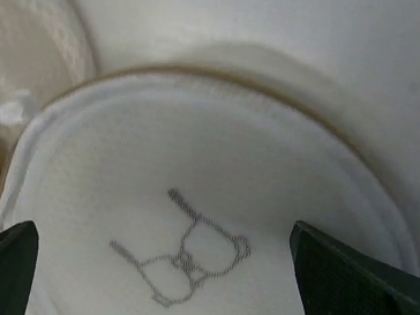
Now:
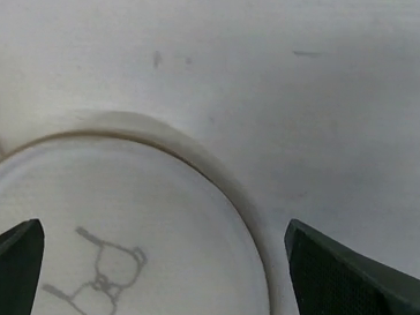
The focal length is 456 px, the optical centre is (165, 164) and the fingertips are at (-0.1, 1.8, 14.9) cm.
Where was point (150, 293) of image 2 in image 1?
[242, 289]
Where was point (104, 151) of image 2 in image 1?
[227, 102]
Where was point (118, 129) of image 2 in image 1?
[254, 74]
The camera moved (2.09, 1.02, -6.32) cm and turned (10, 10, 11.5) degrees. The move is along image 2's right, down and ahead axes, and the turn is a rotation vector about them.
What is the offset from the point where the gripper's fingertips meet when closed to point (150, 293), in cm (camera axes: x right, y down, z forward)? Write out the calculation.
Match in image 1: (242, 289)
Lens distortion: small
Without the rotation = (242, 289) rotated by (-10, -10, -11.5) degrees = (197, 365)
Disparity in y = 365 - 293 = 72 px
Pixels from centre = 365 - 164 = 201 px
Depth = (focal length × move down - pixels from centre × move ahead) / disparity = (456 × 1.02 - 201 × (-6.32)) / 72 = (465.12 - (-1270.32)) / 72 = 1735.44 / 72 = 24.1 cm
Right of the camera = (x - centre x) × depth / focal length = (150 - 165) × 24.1 / 456 = -0.8 cm
Down from the camera = (y - centre y) × depth / focal length = (293 - 164) × 24.1 / 456 = 6.8 cm
Offset = (right, down, depth) - fingertips = (-0.8, 6.8, 24.1) - (-0.1, 1.8, 14.9) = (-0.7, 5.0, 9.2) cm
Between the fingers? no
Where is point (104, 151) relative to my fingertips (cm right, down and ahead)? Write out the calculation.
Match in image 1: (227, 102)
Lens distortion: small
Without the rotation = (227, 102) rotated by (-10, -10, -11.5) degrees = (142, 179)
Disparity in x = 142 - 104 = 38 px
Pixels from centre = 142 - 165 = -23 px
Depth = (focal length × move right - pixels from centre × move ahead) / disparity = (456 × 2.09 - (-23) × (-6.32)) / 38 = (953.04 - 145.36) / 38 = 807.68 / 38 = 21.3 cm
Right of the camera = (x - centre x) × depth / focal length = (104 - 165) × 21.3 / 456 = -2.8 cm
Down from the camera = (y - centre y) × depth / focal length = (151 - 164) × 21.3 / 456 = -0.6 cm
Offset = (right, down, depth) - fingertips = (-2.8, -0.6, 21.3) - (-0.1, 1.8, 14.9) = (-2.7, -2.4, 6.4) cm
Between the fingers? no
